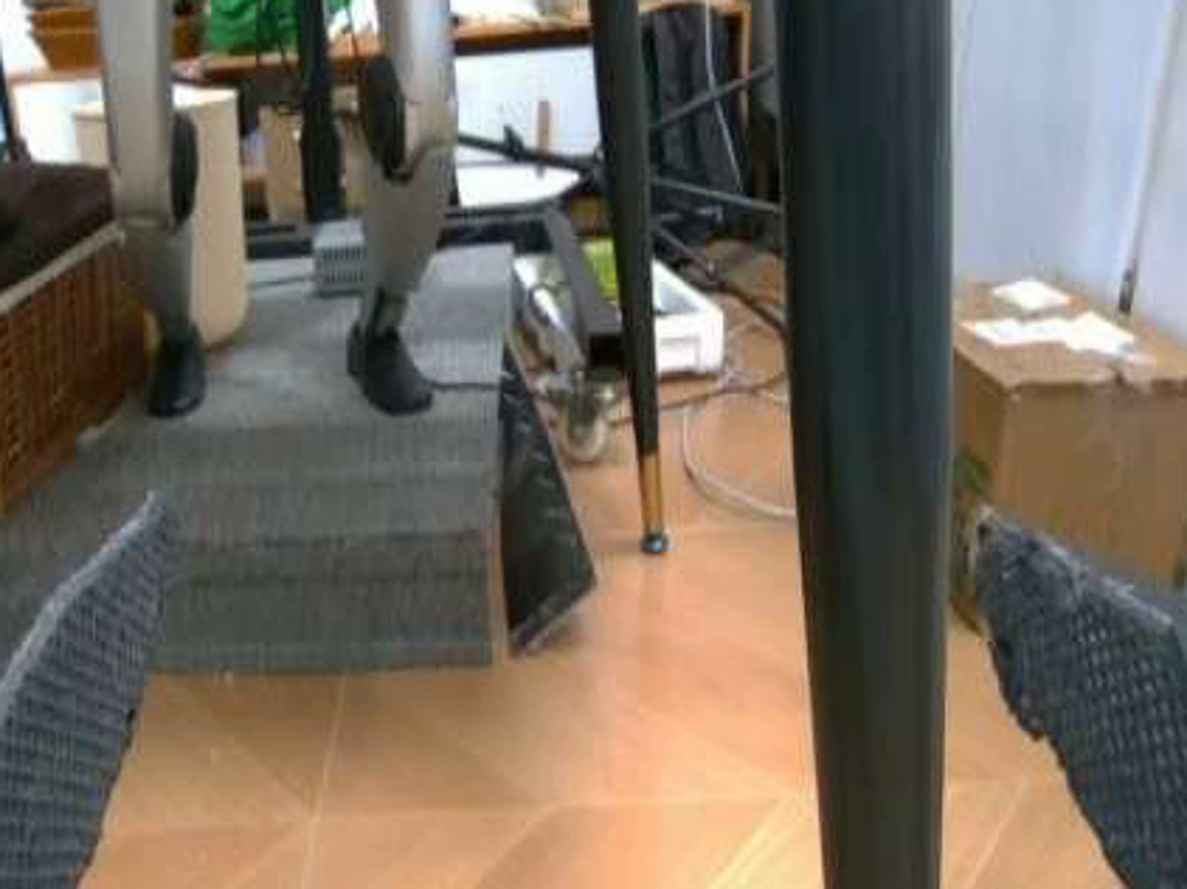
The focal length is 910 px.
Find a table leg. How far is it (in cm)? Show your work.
Position in the image: (859, 451)
Endpoints: (797, 478), (949, 477)
Size in pixels = sqrt((949 - 797)^2 + (478 - 477)^2) = 152 px
True size ≈ 4.4 cm
Depth = focal length * true size / size in pixels = 910 * 4.4 / 152 = 26.3 cm
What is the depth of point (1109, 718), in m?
0.100
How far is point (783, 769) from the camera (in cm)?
76.6
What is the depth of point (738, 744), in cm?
79.5
